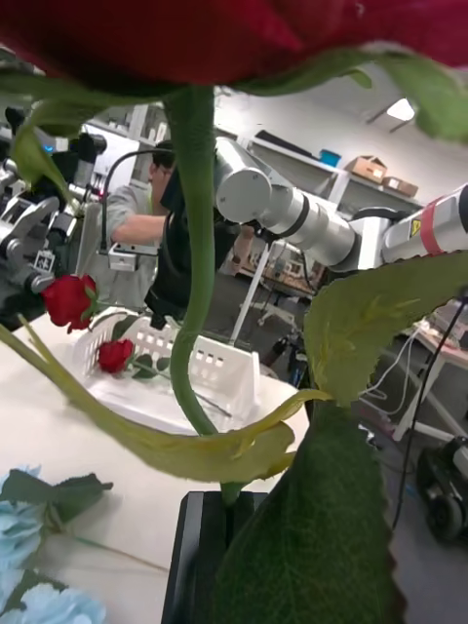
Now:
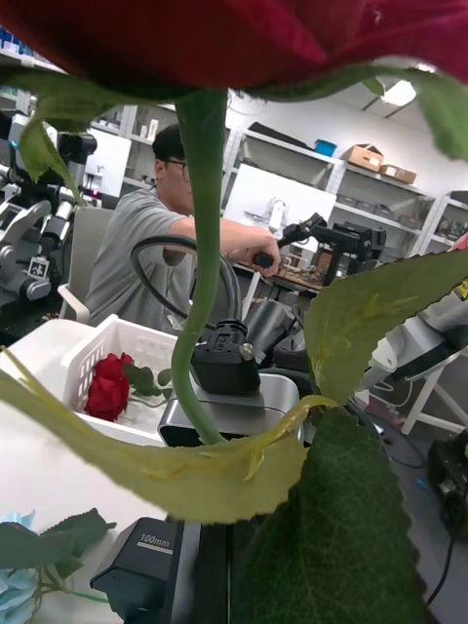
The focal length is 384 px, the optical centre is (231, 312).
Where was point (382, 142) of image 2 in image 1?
[386, 156]
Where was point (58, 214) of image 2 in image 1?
[66, 210]
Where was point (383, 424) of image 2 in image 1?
[375, 430]
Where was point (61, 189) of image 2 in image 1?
[70, 186]
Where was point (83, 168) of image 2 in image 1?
[92, 167]
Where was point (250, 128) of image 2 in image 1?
[256, 135]
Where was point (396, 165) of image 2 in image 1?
[399, 177]
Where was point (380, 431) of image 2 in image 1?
[371, 436]
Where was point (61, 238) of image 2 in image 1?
[68, 234]
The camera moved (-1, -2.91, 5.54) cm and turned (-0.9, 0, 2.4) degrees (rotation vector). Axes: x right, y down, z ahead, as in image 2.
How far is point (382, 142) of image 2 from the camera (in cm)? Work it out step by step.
Same point in image 1: (386, 156)
Lens distortion: small
Without the rotation = (386, 156) rotated by (0.9, 0, -2.4) degrees = (380, 143)
Shift in x = 380 - 382 = -2 px, too small to triangulate
Estimated depth ≈ 545.4 cm
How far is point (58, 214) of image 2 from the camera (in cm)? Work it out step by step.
Same point in image 1: (66, 210)
Lens distortion: small
Without the rotation = (66, 210) rotated by (0.9, 0, -2.4) degrees = (61, 211)
Shift in x = 61 - 58 = 3 px, too small to triangulate
Estimated depth ≈ 202.0 cm
